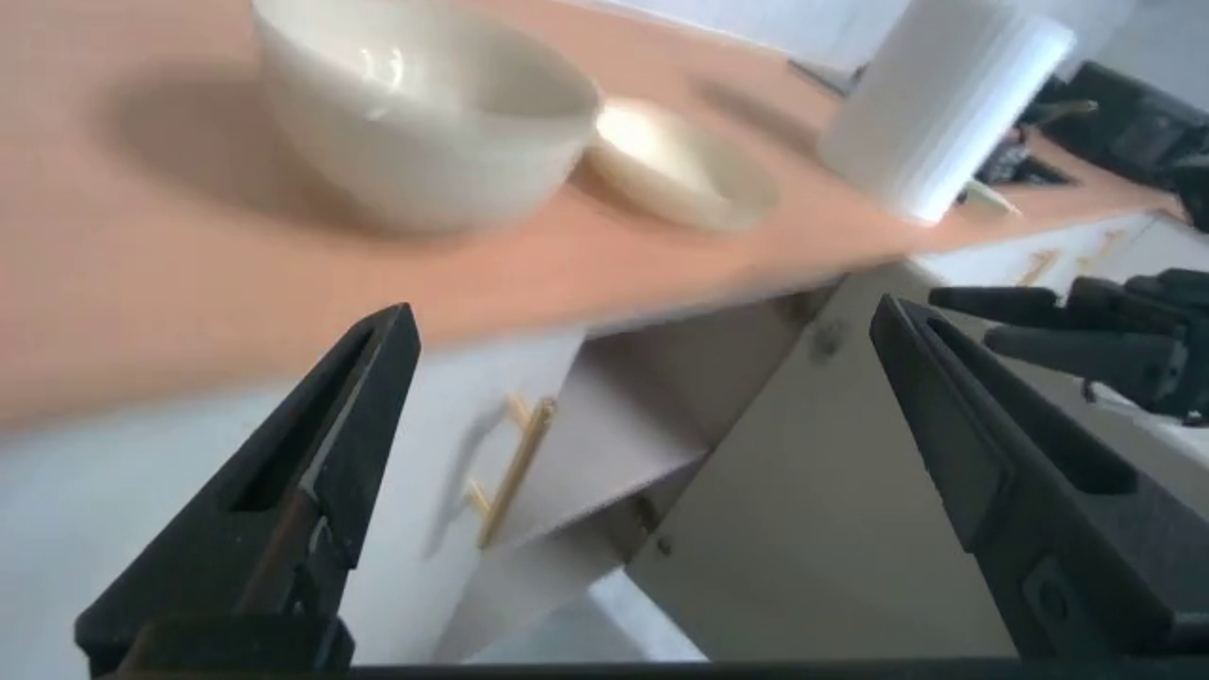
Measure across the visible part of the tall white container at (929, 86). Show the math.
Real size ~ 12.8 cm
Opposite edges: (879, 52), (1001, 135)
Size in pixels = sqrt((1001 - 879)**2 + (135 - 52)**2) = 148 px
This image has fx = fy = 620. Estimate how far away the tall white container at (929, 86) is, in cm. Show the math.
Depth = focal length * real size / size in pixels = 620 * 12.8 / 148 = 53.6 cm
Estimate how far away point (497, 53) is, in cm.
29.9
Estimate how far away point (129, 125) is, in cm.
25.7
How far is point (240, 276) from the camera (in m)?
0.210
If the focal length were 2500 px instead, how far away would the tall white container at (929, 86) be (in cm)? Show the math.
Depth = focal length * real size / size in pixels = 2500 * 12.8 / 148 = 216.2 cm
